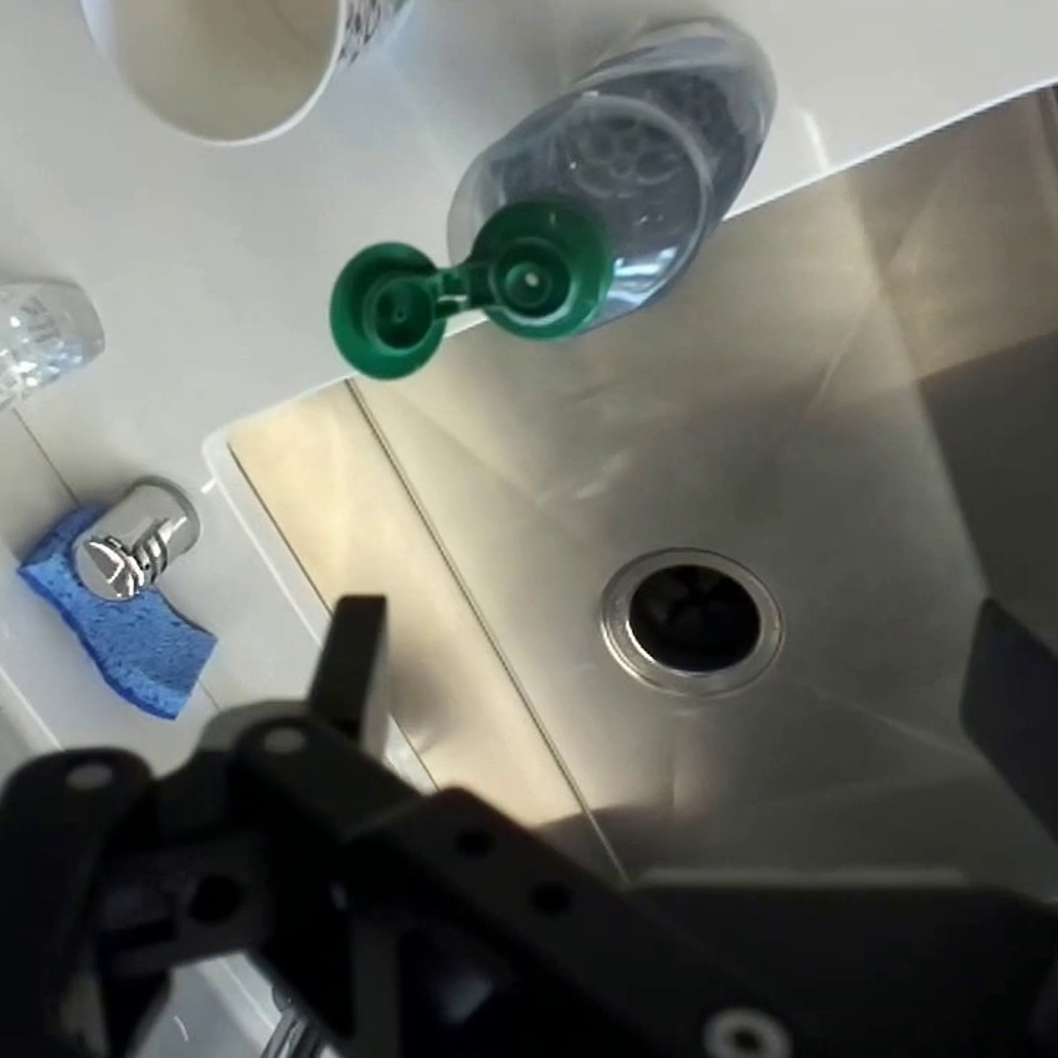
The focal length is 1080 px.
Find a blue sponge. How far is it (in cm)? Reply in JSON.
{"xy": [147, 648], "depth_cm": 56.3}
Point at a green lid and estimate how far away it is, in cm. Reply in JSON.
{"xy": [532, 276], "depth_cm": 22.2}
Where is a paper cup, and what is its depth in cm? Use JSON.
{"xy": [225, 63], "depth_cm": 37.9}
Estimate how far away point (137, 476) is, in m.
0.569
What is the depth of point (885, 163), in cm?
55.3
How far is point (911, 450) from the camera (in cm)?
62.6
